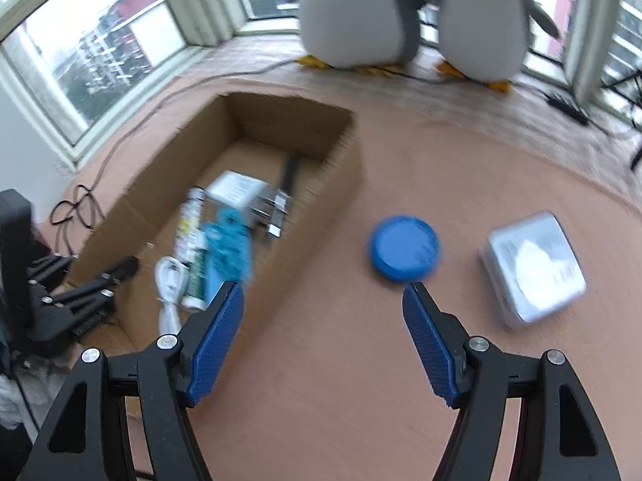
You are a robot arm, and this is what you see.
the round blue lid aperture needed ... 5.0 cm.
dist the silver rectangular tin near x=534, y=267 to the open cardboard box near x=321, y=187 ... 15.3 cm.
